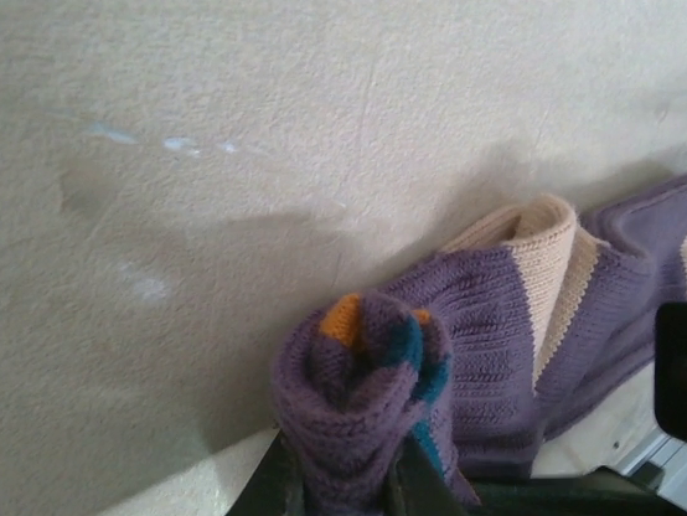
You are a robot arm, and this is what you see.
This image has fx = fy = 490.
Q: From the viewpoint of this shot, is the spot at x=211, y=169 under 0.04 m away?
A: no
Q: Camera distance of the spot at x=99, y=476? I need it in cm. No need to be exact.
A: roughly 8 cm
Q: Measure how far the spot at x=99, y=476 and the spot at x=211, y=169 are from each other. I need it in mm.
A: roughly 56 mm
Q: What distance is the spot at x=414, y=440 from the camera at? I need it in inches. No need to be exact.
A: roughly 3 in
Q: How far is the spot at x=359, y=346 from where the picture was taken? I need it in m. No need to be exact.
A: roughly 0.09 m
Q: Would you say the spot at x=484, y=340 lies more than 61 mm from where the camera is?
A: yes
